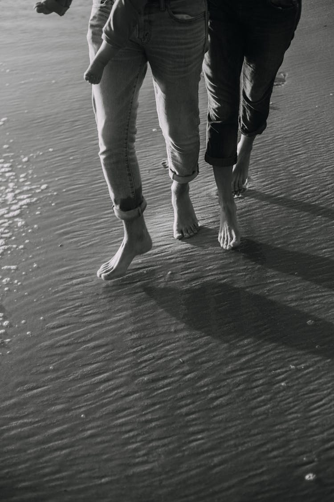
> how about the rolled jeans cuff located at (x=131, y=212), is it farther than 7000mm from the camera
No.
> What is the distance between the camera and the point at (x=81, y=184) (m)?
I'd estimate 4.776m.
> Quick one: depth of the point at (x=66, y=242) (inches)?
Estimated at 168.8in.
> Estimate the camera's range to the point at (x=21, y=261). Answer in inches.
Around 163.3in.
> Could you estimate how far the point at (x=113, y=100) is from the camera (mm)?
Approximately 3600mm.
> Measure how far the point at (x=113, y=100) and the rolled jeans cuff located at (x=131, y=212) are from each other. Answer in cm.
About 53.6cm.
